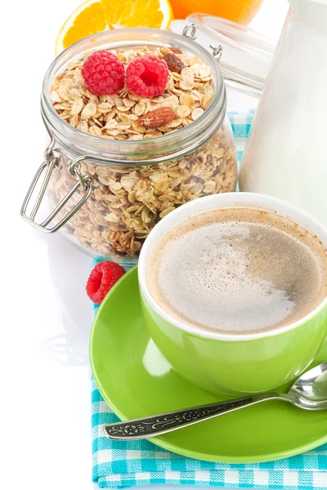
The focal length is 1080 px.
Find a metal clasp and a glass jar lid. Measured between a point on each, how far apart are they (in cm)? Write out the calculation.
Metal clasp: pixel (49, 169), depth: about 59.5 cm
Glass jar lid: pixel (235, 51), depth: about 68.2 cm
Gap in the image plane: about 13.5 cm
Depth gap = 68.2 - 59.5 = 8.7 cm
Distance = sqrt(gap in the image plane^2 + depth gap^2) = sqrt(13.5^2 + 8.7^2) = 16.1 cm
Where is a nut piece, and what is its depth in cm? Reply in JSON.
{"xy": [157, 117], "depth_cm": 57.9}
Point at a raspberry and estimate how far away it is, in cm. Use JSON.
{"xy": [103, 73], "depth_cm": 58.2}
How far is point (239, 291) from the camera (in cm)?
54.1
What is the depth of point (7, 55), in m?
0.865
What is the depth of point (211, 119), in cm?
58.8
